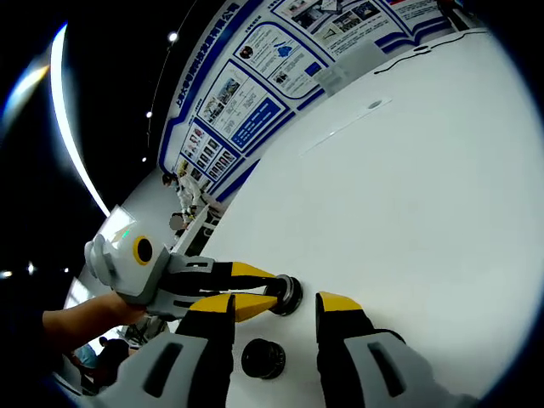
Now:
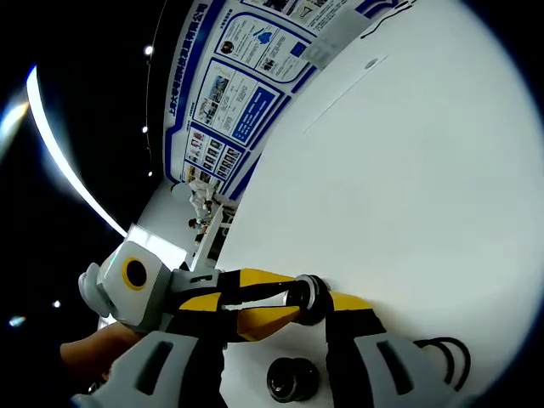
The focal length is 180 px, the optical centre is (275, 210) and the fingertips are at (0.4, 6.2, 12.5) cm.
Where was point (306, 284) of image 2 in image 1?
[284, 282]
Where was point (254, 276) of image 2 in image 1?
[243, 269]
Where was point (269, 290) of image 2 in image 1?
[254, 282]
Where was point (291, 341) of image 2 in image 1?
[267, 326]
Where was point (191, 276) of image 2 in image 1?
[188, 261]
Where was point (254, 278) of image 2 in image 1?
[243, 270]
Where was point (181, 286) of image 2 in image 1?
[177, 268]
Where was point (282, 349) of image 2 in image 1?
[259, 332]
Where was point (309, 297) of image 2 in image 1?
[285, 292]
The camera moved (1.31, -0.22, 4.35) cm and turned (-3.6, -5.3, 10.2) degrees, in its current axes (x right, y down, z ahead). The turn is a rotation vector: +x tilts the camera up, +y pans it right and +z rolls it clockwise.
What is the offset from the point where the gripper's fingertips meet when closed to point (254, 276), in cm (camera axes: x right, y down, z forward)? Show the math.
In image 1: (243, 269)
Lens distortion: small
With the camera's turn undone = (243, 269) rotated by (3.6, 5.3, -10.2) degrees = (270, 259)
Disparity in y = 259 − 276 = -17 px
Pixels from centre = 259 − 210 = 49 px
Depth = (focal length × move down − pixels from centre × move ahead) ÷ disparity = (180 × (-0.22) − 49 × 4.35) ÷ (-17) = (-39.6 − 213.15) ÷ (-17) = -252.75 ÷ (-17) = 14.9 cm
Right of the camera ≈ -1.8 cm
Down from the camera ≈ 5.8 cm
Offset = (right, down, depth) − fingertips = (-1.8, 5.8, 14.9) − (0.4, 6.2, 12.5) = (-2.2, -0.4, 2.4) cm
Would closing now pinch that exact spot? no
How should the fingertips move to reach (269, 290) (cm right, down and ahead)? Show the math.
In image 1: (254, 282)
Lens distortion: small
With the camera's turn undone = (254, 282) rotated by (3.6, 5.3, -10.2) degrees = (283, 270)
Disparity in y = 270 − 290 = -20 px
Pixels from centre = 270 − 210 = 60 px
Depth = (focal length × move down − pixels from centre × move ahead) ÷ disparity = (180 × (-0.22) − 60 × 4.35) ÷ (-20) = (-39.6 − 261) ÷ (-20) = -300.6 ÷ (-20) = 15.0 cm
Right of the camera ≈ -0.5 cm
Down from the camera ≈ 7.2 cm
Offset = (right, down, depth) − fingertips = (-0.5, 7.2, 15.0) − (0.4, 6.2, 12.5) = (-0.9, 1.0, 2.5) cm
Would closing now pinch that exact spot? no
